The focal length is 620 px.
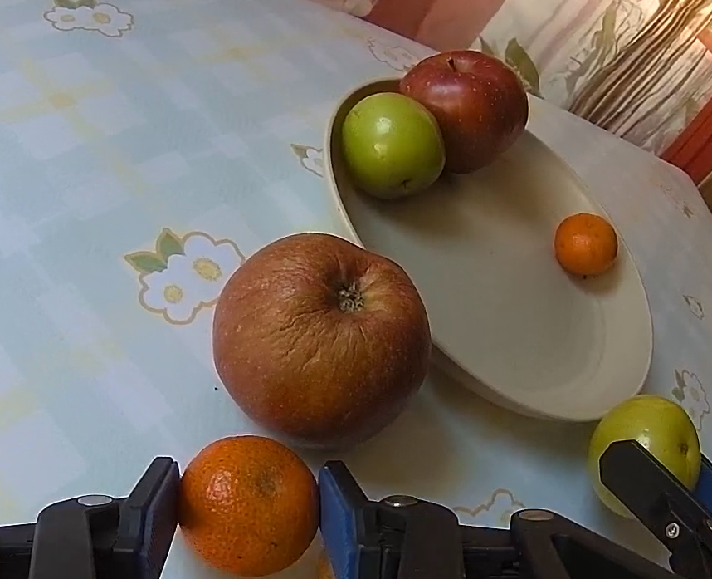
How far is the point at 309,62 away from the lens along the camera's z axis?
334 mm

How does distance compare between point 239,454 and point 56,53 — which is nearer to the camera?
point 239,454

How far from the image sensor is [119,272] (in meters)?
0.199

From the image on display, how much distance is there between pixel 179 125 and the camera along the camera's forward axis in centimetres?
25.4

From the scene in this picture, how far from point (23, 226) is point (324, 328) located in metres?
0.112

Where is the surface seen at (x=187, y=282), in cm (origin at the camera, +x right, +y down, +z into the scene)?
(-5.9, -0.3, 21.1)

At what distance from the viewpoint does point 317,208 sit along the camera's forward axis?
0.869 ft

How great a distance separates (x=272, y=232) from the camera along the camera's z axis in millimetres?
245

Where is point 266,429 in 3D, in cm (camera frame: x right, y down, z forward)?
(-2.8, 4.5, 19.4)

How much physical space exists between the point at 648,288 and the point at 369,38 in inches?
9.72

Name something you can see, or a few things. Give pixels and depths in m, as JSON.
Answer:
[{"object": "small mandarin", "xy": [586, 242], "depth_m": 0.313}, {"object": "cream plate", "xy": [524, 338], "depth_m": 0.280}, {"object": "green apple", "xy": [392, 145], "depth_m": 0.255}, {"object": "dark red apple", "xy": [467, 110], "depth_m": 0.279}, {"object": "orange mandarin", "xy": [250, 504], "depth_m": 0.130}, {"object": "wrinkled brown-red apple", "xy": [322, 338], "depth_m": 0.163}]

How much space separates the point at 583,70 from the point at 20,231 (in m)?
0.577

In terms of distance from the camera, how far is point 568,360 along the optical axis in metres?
0.289

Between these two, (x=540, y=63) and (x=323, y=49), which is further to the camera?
(x=540, y=63)

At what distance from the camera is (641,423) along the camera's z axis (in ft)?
0.686

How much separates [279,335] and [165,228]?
82 mm

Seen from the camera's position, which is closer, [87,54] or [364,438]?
[364,438]

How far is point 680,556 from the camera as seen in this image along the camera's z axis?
0.168 m
